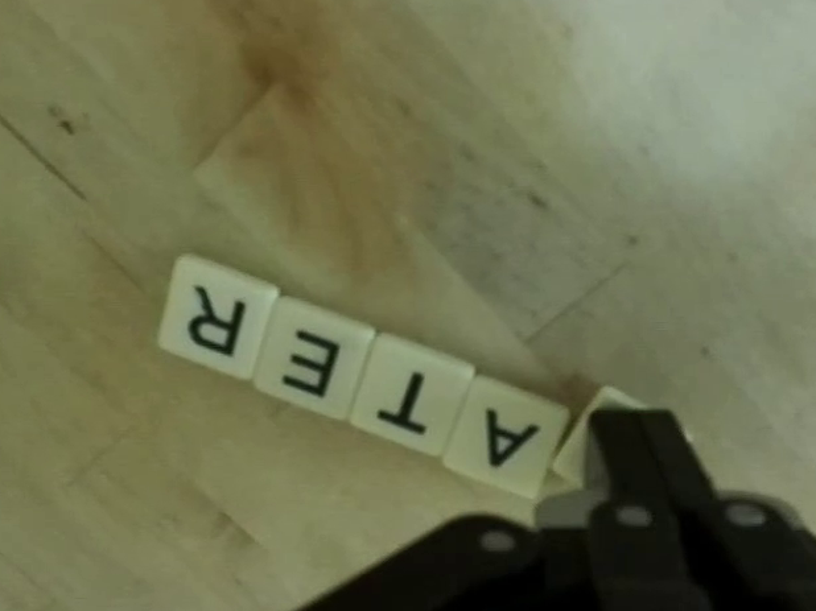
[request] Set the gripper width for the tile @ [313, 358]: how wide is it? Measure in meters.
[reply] 0.018 meters
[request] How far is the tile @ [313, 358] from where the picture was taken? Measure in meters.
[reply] 0.174 meters
